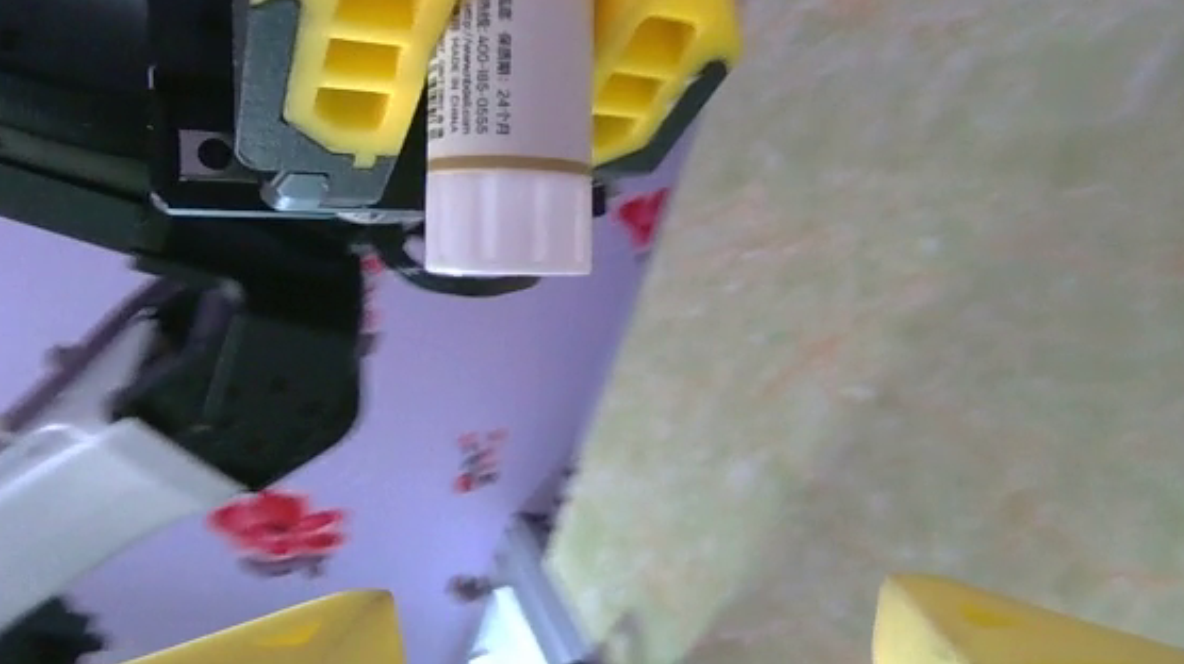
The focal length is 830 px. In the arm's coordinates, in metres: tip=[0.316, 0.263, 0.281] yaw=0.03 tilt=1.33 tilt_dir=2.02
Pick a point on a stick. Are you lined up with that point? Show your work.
Stick: at (512, 39)
Going straight down, the gripper lands: right of the image
Error right in the image ≈ 0.016 m, after correcting for the viewing angle (in raw pixels, the point is left of the landing spot)
Error up in the image ≈ 0.070 m
Image right, in the arm's axes = (cos(yaw), sin(yaw)) = (cos(0.03), sin(0.03)) = (1.000, 0.030)
Image up, in the arm's axes = (-sin(yaw), cos(yaw)) = (-0.030, 1.000)
Move = error right * image right + error up * image up = 0.016 * (1.000, 0.030) + 0.070 * (-0.030, 1.000) = (0.014, 0.070) m
Goal = tip + move = (0.316, 0.263) + (0.014, 0.070) = (0.330, 0.333) m
Distance to move = sqrt(0.014^2 + 0.070^2) = 0.071 m
Lined up (within 0.02 m)? 0.071 >= 0.02, so no
